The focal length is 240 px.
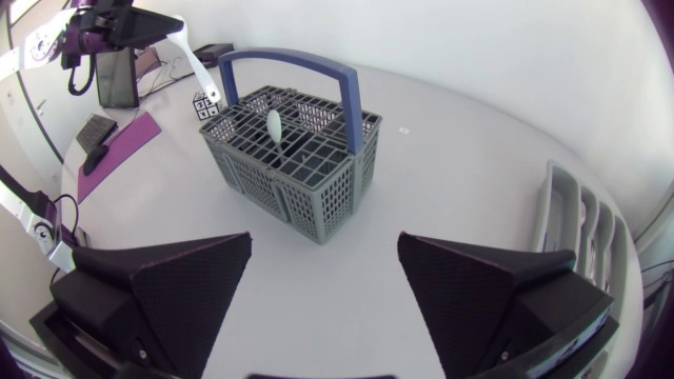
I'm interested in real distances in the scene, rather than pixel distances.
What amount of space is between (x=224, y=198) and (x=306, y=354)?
0.895ft

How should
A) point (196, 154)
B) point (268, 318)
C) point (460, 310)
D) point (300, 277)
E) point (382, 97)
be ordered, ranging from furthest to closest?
1. point (382, 97)
2. point (196, 154)
3. point (300, 277)
4. point (268, 318)
5. point (460, 310)

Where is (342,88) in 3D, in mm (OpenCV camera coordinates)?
(14, -79, 204)

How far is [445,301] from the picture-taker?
63 mm

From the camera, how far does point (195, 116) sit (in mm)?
579

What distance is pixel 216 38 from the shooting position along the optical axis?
3.401 ft

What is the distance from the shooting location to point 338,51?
0.735 metres

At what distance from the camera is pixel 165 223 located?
343mm

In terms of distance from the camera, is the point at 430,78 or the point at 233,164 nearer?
the point at 233,164

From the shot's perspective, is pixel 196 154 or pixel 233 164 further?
pixel 196 154

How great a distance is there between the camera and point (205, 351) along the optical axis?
0.054 metres

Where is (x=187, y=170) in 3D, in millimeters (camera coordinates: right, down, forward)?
(-285, -15, 432)

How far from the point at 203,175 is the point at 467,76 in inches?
27.26

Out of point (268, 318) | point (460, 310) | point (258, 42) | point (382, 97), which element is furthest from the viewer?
point (258, 42)

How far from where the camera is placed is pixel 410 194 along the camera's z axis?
14.08 inches

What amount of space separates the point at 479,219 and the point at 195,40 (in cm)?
164.1

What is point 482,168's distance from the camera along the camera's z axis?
1.254 ft

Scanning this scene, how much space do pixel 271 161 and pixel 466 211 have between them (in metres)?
0.294

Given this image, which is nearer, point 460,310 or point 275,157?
point 460,310

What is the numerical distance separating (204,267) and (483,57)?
27.45 inches

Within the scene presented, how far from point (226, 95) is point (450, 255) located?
356mm

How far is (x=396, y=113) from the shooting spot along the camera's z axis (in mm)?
514

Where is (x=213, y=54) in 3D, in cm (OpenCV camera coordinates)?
(-50.2, -54.3, 86.8)
